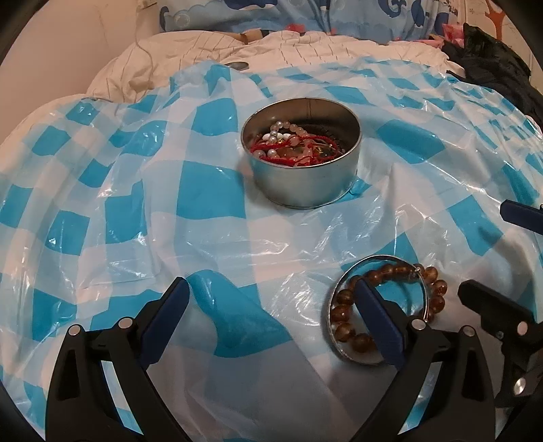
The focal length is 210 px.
Q: Estimate the true distance between the metal tin at (301,177) and point (223,356). (in centimetres) Answer in JSON.
A: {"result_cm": 12.2}
Q: I want to know how far the blue-checked plastic sheet at (210,190) is from point (211,223). (in centimetres) Answer in JSON.
A: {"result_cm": 3.2}
Q: Distance of the blue-checked plastic sheet at (210,190) from the lens? (in centimetres) Answer in JSON.
A: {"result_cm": 16.7}
Q: What's the z-distance of the metal tin at (301,177) from the camera? (in centimetres) Answer in JSON.
A: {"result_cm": 14.0}
